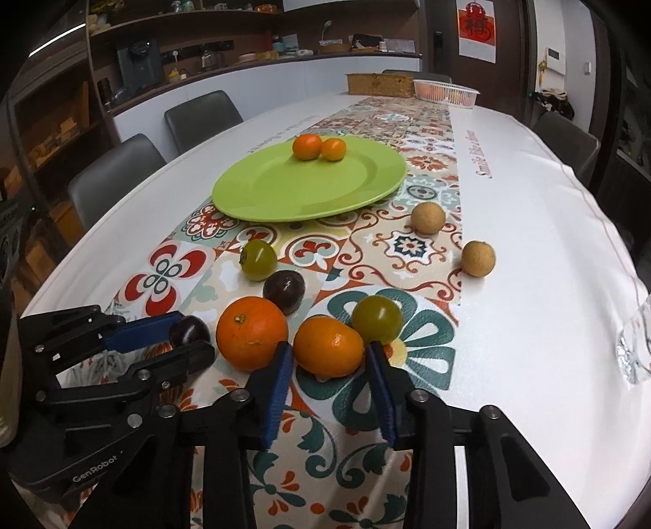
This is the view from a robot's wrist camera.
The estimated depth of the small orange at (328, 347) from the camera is 111 mm.
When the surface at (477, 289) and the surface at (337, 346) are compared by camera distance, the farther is the surface at (477, 289).
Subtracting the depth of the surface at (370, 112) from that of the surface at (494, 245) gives -349 mm.
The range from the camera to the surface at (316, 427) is 109 mm.
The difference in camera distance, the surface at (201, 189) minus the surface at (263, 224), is 83 mm.
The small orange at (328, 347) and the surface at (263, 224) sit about 154 mm from each other.
